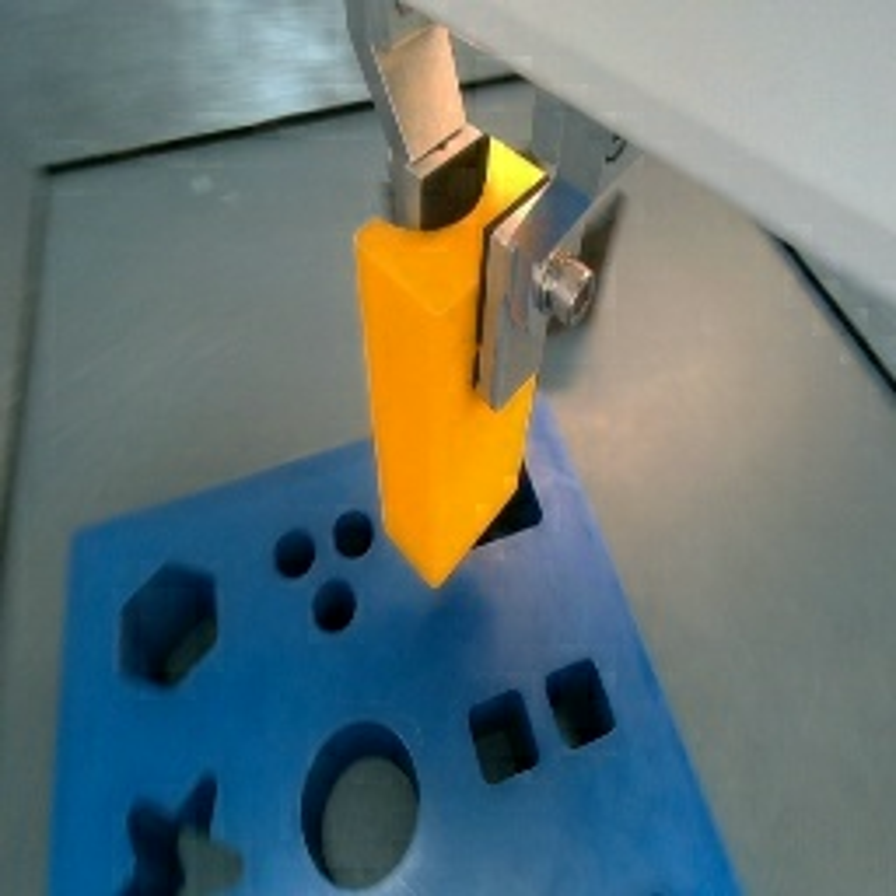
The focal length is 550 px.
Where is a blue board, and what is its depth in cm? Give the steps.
Pixel: (232, 652)
Edges: (68, 651), (642, 651)
Size in the image = 642 - 68 = 574 px
True size ≈ 23.3 cm
Distance = focal length * true size / size in the image = 550 * 23.3 / 574 = 22.3 cm
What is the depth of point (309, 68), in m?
0.460
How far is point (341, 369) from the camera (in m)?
0.350
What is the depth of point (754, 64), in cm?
6.1
